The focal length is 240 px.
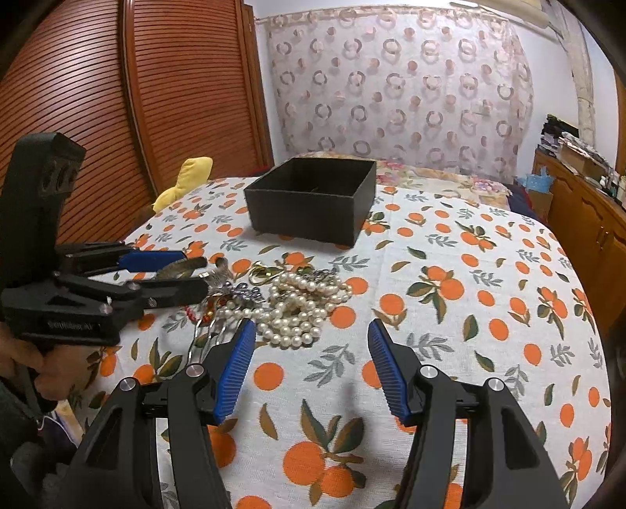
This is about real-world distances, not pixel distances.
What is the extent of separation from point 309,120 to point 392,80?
2.787 feet

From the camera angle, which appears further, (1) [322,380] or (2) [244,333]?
(1) [322,380]

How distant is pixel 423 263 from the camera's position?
0.22m

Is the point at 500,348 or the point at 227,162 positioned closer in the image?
the point at 500,348

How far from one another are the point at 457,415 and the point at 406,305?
0.13 m

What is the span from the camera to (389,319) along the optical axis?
0.573 ft

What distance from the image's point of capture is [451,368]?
134 millimetres

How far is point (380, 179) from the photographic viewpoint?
44.45 inches

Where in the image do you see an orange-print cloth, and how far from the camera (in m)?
(449, 282), 0.195 m

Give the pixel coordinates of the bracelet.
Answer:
(179, 268)

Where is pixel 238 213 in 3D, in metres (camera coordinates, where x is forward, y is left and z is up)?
(0.342, 0.108, 0.076)

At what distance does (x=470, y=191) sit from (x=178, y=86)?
142.8cm

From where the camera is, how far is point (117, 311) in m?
0.08

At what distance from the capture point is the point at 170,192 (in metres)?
0.56

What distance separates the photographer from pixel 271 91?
72.79 inches

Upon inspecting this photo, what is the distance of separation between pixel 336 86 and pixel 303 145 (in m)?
0.68

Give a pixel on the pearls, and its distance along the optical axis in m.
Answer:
[298,309], 0.181 m

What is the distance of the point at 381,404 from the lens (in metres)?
0.12

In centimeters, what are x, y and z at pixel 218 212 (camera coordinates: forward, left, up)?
(35.5, 14.6, 8.2)

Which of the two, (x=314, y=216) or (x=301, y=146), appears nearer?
(x=314, y=216)

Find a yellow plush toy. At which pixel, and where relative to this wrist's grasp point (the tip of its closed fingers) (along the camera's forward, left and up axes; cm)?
(188, 181), offset (46.1, 34.8, 27.2)
